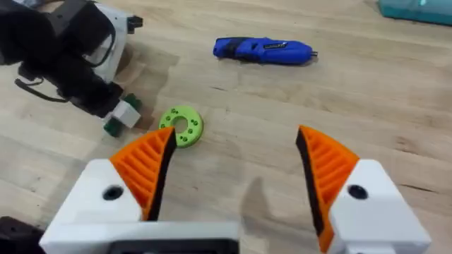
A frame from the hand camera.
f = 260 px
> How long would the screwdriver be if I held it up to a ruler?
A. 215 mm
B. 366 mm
A.
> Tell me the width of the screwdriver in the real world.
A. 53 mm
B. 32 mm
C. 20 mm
A.
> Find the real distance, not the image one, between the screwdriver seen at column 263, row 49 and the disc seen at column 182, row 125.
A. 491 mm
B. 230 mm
B.
